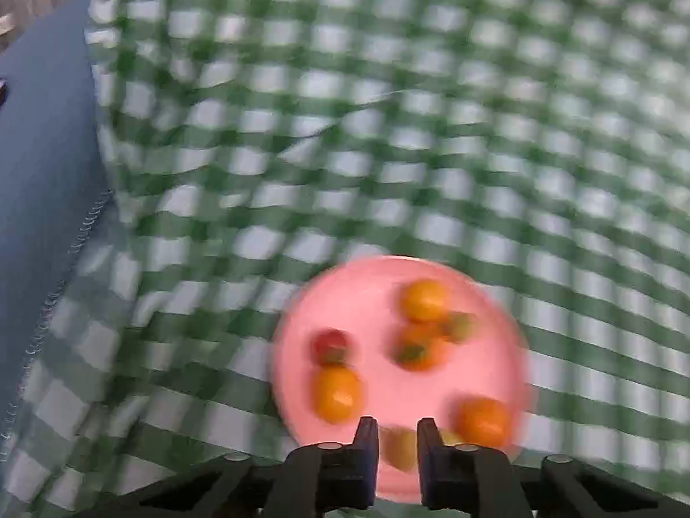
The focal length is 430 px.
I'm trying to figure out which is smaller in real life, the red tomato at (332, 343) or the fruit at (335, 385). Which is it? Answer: The red tomato
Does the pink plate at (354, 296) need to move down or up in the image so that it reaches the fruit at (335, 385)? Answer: Down
